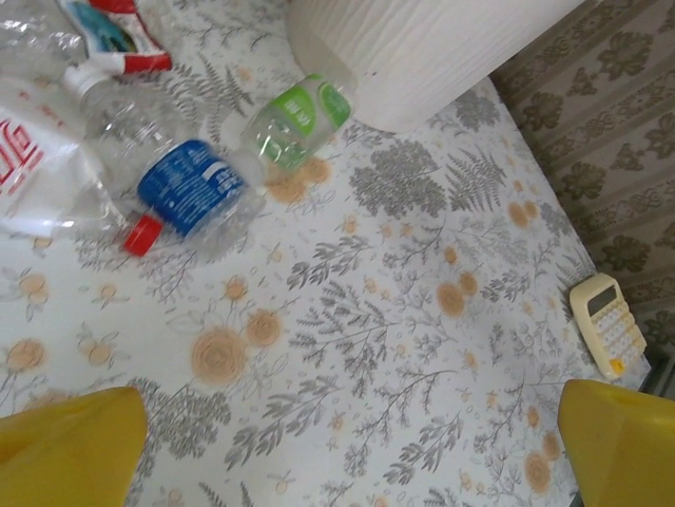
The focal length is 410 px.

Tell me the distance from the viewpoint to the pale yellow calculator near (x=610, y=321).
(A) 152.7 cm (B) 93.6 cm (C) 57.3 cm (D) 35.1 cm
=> C
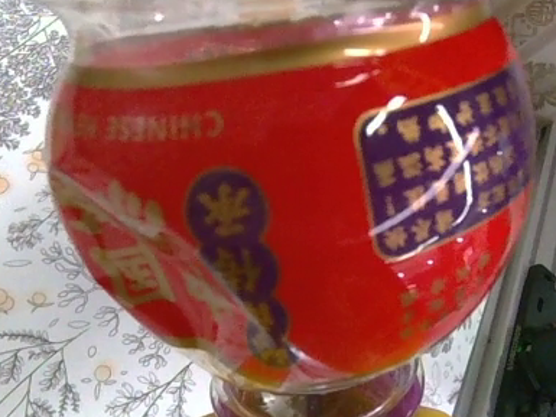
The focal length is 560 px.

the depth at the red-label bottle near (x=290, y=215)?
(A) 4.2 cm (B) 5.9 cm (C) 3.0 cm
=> B
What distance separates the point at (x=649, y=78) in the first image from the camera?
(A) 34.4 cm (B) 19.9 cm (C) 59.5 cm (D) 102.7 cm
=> C
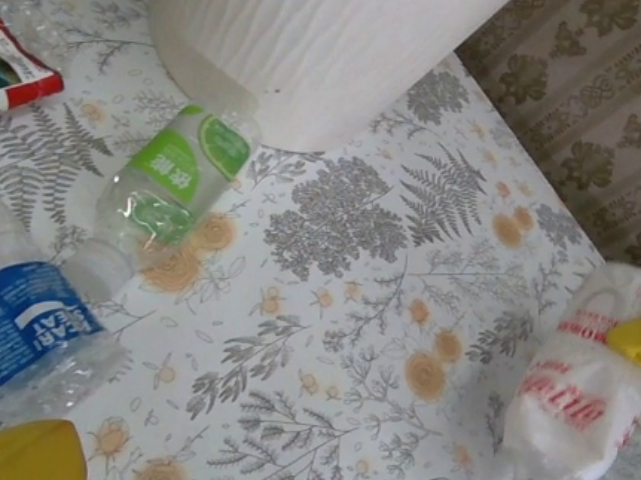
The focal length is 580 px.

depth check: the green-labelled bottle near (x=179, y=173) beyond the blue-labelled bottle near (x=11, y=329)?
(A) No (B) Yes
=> B
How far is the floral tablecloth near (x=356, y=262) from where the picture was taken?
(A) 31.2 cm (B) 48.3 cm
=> B
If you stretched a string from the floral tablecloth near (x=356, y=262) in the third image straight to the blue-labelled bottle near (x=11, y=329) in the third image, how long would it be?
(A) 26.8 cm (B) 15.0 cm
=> A
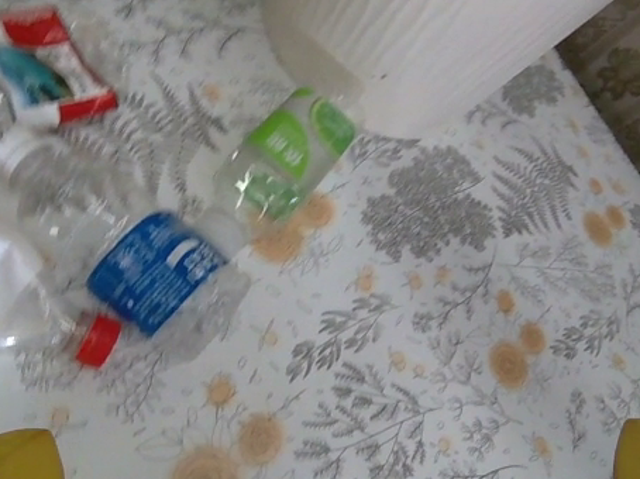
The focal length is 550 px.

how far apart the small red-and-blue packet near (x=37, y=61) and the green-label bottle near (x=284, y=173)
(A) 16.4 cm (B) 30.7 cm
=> A
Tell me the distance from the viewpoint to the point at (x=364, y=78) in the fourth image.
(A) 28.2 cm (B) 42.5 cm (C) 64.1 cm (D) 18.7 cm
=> B
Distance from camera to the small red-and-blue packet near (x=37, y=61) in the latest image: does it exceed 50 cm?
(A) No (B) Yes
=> A
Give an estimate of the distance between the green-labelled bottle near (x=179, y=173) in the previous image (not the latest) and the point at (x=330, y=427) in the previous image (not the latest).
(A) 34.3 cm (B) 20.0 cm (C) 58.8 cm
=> B
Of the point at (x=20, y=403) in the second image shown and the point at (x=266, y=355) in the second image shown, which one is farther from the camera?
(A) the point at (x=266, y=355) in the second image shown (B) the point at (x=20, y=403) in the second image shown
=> B
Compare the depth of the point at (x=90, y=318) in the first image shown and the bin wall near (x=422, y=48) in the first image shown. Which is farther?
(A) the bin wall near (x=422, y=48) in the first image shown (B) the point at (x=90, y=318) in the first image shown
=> A
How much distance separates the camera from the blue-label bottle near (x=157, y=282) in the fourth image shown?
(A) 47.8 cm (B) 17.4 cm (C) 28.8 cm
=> C
